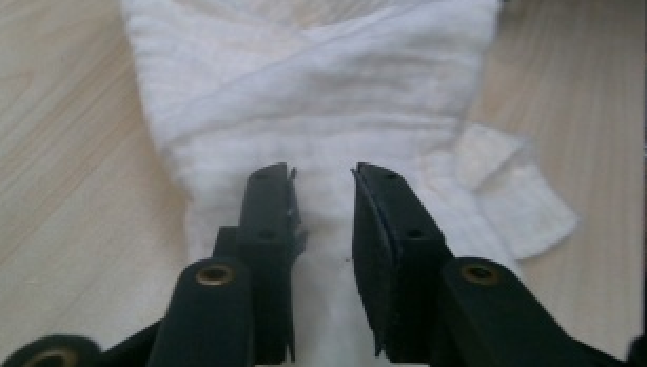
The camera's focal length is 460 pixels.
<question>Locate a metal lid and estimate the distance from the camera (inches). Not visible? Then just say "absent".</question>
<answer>absent</answer>
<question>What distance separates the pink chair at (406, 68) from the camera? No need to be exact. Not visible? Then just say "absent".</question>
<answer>absent</answer>
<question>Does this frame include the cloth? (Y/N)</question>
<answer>Y</answer>
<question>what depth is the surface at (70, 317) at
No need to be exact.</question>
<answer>5 inches</answer>
